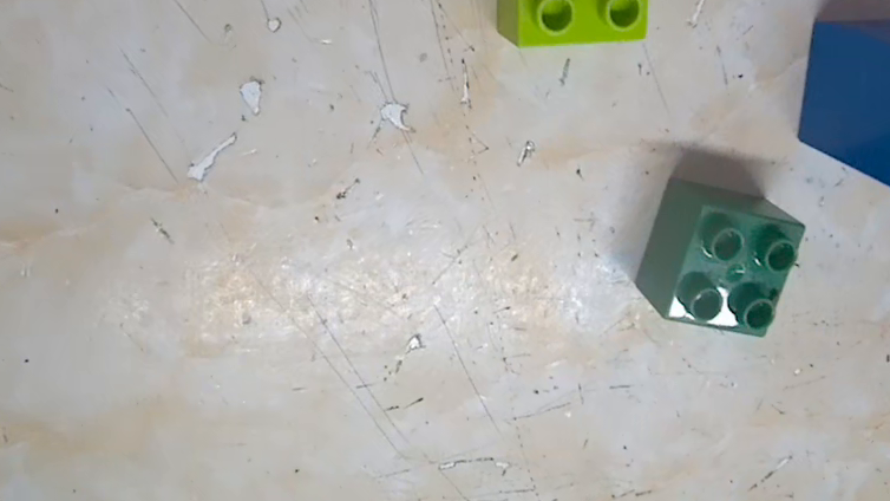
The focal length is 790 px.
Input: How wide does the hand have to open to take the dark green square brick located at column 726, row 242? Use meters. No need to be exact.
Output: 0.04 meters
Input: The dark green square brick located at column 726, row 242 is how far from the camera? Use meters. No need to be exact.
Output: 0.21 meters
